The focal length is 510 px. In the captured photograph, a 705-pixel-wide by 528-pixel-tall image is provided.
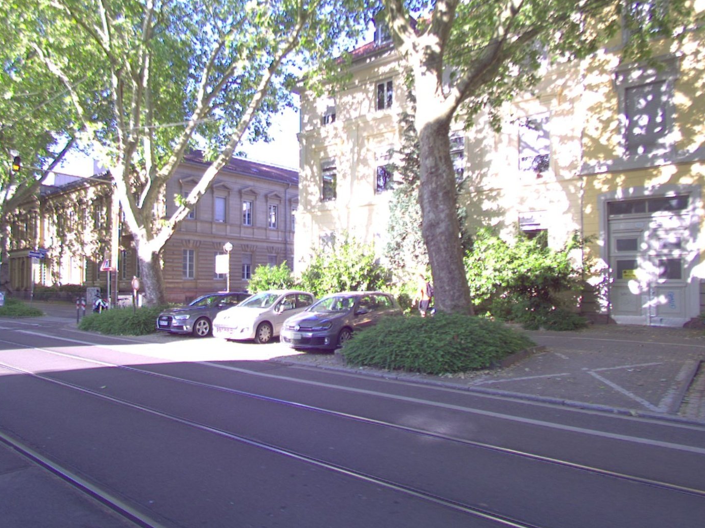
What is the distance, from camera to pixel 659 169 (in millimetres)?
18105

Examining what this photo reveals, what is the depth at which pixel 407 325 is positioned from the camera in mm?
10995

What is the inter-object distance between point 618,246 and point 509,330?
9787 millimetres

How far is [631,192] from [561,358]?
9.75 metres

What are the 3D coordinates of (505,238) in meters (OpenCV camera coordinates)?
(6.16, -1.02, 21.47)

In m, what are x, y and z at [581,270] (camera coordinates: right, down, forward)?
(7.56, 0.23, 17.80)

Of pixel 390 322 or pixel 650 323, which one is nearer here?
pixel 390 322

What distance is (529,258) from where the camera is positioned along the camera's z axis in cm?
1766

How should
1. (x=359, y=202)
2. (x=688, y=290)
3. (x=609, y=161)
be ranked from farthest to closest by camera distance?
(x=359, y=202)
(x=609, y=161)
(x=688, y=290)

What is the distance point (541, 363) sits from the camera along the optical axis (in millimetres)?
10780

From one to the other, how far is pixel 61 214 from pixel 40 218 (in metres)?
4.27

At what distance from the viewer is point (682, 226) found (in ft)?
58.6

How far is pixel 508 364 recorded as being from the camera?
10379 millimetres

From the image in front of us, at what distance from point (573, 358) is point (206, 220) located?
101 ft

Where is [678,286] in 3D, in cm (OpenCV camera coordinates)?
(1062, 74, 1789)

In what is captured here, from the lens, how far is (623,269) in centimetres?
1884

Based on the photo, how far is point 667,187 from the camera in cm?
1789

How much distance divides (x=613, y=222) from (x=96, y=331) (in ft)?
61.0

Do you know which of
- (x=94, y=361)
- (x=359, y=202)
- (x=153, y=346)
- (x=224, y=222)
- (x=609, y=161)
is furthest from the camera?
(x=224, y=222)

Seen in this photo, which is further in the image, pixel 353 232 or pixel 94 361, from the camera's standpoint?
pixel 353 232

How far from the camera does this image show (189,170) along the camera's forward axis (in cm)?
3644

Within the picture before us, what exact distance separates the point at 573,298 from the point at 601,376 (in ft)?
36.1

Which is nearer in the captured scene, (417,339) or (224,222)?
(417,339)
